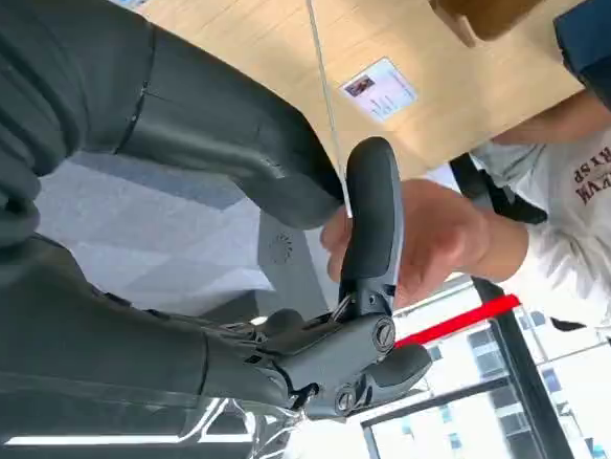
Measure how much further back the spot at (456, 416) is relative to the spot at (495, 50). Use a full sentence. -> Depth-wise, the spot at (456, 416) exceeds the spot at (495, 50) by 3.0 m.
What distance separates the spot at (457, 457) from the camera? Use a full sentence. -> The picture puts the spot at (457, 457) at a depth of 3.4 m.
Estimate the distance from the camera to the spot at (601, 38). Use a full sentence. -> The spot at (601, 38) has a depth from the camera of 0.4 m.
